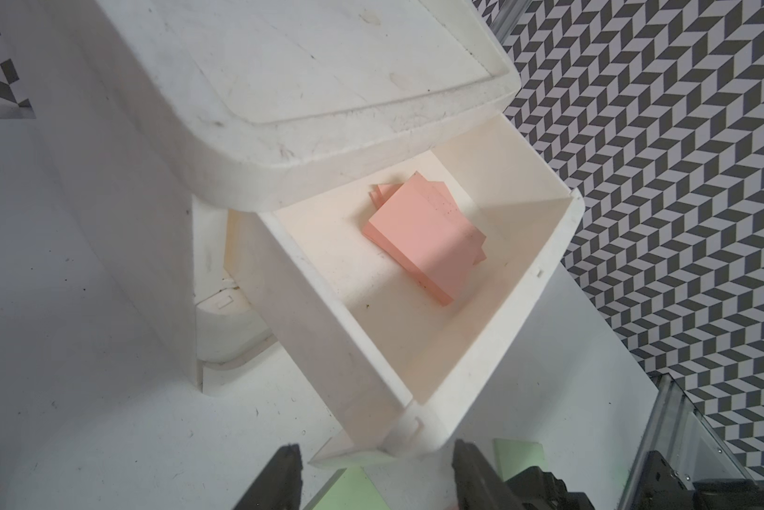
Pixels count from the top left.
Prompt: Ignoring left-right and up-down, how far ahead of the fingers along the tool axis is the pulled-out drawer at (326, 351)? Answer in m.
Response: Looks like 0.035 m.

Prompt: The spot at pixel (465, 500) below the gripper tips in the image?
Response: Yes.

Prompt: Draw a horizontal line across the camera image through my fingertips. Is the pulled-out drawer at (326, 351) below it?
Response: No.

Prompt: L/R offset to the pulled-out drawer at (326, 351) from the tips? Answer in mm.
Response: Looks like 15 mm to the left.

